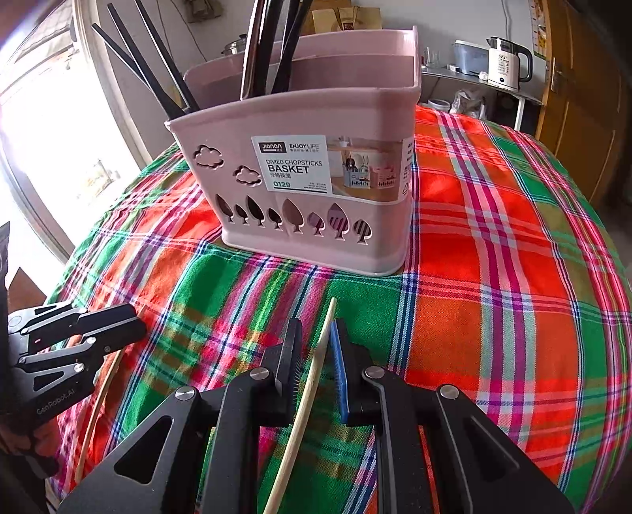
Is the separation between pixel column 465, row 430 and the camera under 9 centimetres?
yes
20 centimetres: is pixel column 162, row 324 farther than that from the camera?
no
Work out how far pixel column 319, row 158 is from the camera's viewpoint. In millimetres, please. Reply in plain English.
Looking through the camera, pixel column 319, row 158 is about 103 millimetres away.
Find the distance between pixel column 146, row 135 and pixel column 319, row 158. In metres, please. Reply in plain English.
In the real scene, pixel column 146, row 135 and pixel column 319, row 158 are separated by 1.362 metres, point to point.
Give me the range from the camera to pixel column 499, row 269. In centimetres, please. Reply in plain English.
From the viewpoint of this photo, pixel column 499, row 269 is 13.1 centimetres away.
